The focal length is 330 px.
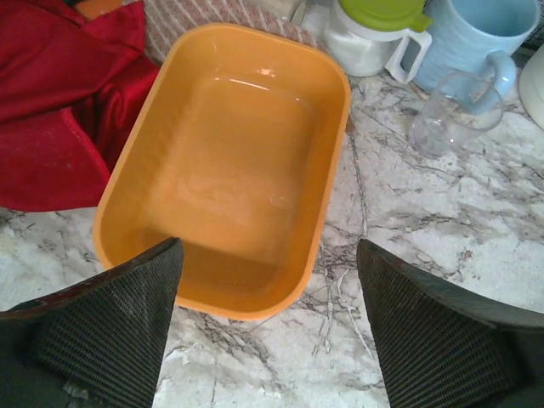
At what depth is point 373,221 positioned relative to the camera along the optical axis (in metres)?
0.33

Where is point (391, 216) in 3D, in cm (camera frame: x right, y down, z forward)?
(11.9, 1.1, 33.1)

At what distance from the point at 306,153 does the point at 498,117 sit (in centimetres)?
17.9

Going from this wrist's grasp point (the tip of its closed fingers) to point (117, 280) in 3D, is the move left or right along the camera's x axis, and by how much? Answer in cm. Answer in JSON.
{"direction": "left", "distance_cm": 3.8}

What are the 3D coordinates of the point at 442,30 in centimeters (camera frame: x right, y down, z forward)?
(16.1, -16.5, 31.0)

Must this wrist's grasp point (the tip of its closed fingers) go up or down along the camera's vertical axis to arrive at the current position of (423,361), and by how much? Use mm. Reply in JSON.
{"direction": "down", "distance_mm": 20}

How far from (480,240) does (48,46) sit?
47.6cm

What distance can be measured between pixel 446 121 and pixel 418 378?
0.27 m

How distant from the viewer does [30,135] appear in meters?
0.27

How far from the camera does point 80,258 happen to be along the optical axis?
292 millimetres

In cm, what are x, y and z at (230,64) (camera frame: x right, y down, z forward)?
(-4.1, -14.0, 32.8)

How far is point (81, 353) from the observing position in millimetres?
72

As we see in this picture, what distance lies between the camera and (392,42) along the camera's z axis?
1.085 ft

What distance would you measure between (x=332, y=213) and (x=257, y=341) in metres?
0.14

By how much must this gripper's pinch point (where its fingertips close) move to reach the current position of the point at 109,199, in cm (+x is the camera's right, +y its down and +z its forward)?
(-11.1, -2.2, 9.0)

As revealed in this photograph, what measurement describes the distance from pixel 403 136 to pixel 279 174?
14.6cm

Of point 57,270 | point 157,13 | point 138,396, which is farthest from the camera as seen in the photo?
point 157,13

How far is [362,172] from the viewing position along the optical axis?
13.47 inches

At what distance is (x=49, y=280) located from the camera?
0.28m

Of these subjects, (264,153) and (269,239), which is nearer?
(269,239)

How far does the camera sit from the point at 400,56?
347mm

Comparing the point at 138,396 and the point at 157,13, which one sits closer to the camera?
the point at 138,396

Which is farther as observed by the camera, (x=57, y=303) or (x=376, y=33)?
(x=376, y=33)

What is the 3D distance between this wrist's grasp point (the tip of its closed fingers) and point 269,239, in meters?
0.16

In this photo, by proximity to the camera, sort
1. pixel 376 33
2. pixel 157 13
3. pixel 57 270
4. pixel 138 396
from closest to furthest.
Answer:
pixel 138 396
pixel 57 270
pixel 376 33
pixel 157 13

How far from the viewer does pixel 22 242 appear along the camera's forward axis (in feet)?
0.96

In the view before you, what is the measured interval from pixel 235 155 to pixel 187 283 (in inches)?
5.13
